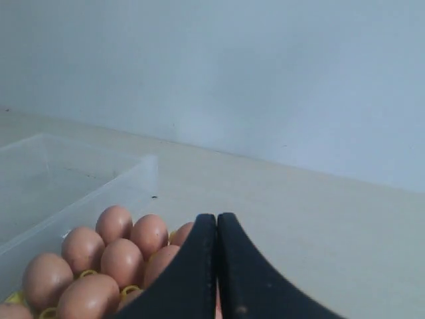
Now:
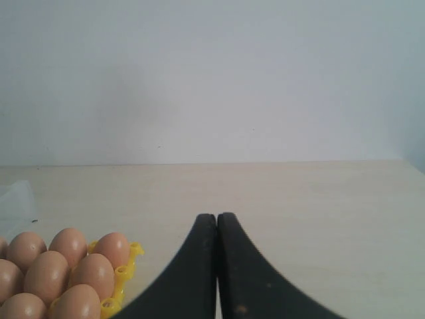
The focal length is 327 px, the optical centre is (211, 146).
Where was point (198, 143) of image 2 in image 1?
[333, 152]
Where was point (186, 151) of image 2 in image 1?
[315, 157]
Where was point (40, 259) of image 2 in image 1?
[165, 252]
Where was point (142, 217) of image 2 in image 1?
[261, 223]
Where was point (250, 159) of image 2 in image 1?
[394, 184]
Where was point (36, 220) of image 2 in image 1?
[156, 197]
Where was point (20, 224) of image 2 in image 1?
[142, 197]
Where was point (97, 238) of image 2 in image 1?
hidden
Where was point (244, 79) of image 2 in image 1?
[416, 86]
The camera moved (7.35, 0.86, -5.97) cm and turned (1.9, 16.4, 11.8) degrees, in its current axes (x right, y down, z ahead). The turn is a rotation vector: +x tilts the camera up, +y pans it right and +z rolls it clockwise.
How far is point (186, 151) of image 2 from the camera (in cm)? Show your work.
Match in image 1: (315, 157)
Lens distortion: small
Corrected for the turn = (315, 157) rotated by (-1.9, -16.4, -11.8) degrees = (220, 156)
Shift in x = 220 - 186 = 34 px
Pixels from centre = 220 - 211 = 9 px
Depth = (focal length × move right - pixels from centre × move ahead) / shift = (327 × 7.35 - 9 × (-5.97)) / 34 = (2403.45 - (-53.73)) / 34 = 2457.18 / 34 = 72.3 cm
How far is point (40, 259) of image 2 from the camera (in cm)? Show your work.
Match in image 1: (165, 252)
Lens distortion: small
Corrected for the turn = (165, 252) rotated by (-1.9, -16.4, -11.8) degrees = (89, 291)
Shift in x = 89 - 40 = 49 px
Pixels from centre = 89 - 211 = -122 px
Depth = (focal length × move right - pixels from centre × move ahead) / shift = (327 × 7.35 - (-122) × (-5.97)) / 49 = (2403.45 - 728.34) / 49 = 1675.11 / 49 = 34.2 cm
